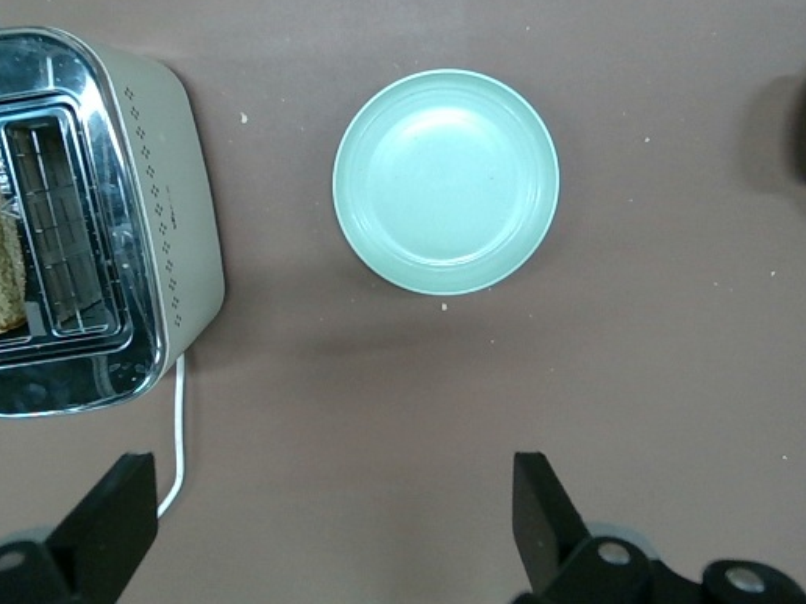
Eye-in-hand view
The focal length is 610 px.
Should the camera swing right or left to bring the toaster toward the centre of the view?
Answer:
left
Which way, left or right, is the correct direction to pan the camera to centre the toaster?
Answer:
left
